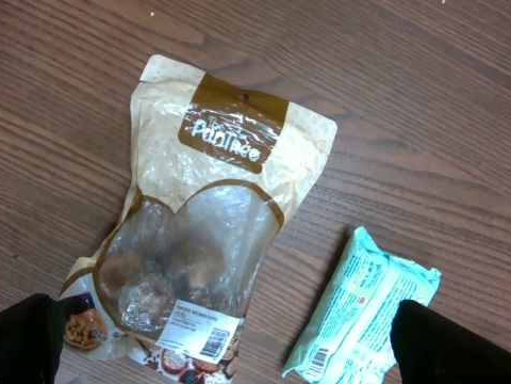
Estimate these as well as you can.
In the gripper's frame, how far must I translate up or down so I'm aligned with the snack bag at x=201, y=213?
Down by 4.9 centimeters.
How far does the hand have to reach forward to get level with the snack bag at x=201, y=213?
14.3 centimeters.
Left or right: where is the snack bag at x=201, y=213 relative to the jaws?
Left.
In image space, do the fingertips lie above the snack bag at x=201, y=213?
No.
